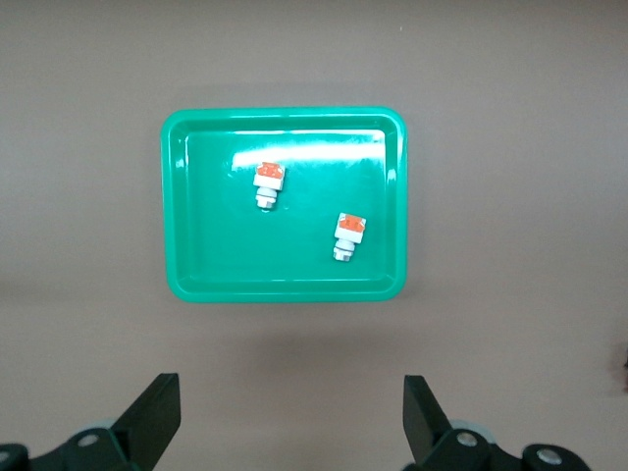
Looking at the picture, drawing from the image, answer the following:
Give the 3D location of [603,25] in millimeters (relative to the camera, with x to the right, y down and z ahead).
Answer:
(391, -293, 516)

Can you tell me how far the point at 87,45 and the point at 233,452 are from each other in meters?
0.63

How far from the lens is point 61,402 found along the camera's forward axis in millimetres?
575

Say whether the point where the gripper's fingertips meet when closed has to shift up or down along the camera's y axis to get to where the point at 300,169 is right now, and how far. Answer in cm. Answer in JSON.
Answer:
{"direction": "up", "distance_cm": 16.2}

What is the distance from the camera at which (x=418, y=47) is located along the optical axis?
20.55 inches

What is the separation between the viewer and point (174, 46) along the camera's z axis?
52.6 centimetres

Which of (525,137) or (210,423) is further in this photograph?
(210,423)

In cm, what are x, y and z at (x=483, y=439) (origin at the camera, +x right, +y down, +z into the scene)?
(4.6, 5.5, 10.4)

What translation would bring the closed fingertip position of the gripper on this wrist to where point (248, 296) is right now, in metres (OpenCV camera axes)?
(-0.084, 0.016, 0.360)

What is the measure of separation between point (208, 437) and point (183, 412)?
0.05 metres

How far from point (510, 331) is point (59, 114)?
723 millimetres

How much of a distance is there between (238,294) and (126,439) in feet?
1.36

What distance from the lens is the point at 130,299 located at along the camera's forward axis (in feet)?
1.83

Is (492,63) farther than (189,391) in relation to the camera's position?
No

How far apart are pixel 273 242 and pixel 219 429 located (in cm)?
29.8

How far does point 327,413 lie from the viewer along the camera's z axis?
0.57 meters

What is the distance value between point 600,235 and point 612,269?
0.05 m

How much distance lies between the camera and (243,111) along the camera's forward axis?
1.668 ft

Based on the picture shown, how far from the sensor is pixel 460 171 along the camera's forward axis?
0.54 meters

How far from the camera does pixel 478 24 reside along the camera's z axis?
51.8 centimetres

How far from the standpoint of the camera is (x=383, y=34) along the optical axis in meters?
0.52

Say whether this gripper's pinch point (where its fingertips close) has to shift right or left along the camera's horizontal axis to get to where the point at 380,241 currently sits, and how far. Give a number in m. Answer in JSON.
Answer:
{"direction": "right", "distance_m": 0.101}

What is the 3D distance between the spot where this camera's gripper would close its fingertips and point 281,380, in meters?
0.43

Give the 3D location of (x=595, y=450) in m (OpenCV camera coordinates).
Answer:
(0.419, 0.318, 0.570)

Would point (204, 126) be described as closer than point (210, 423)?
Yes
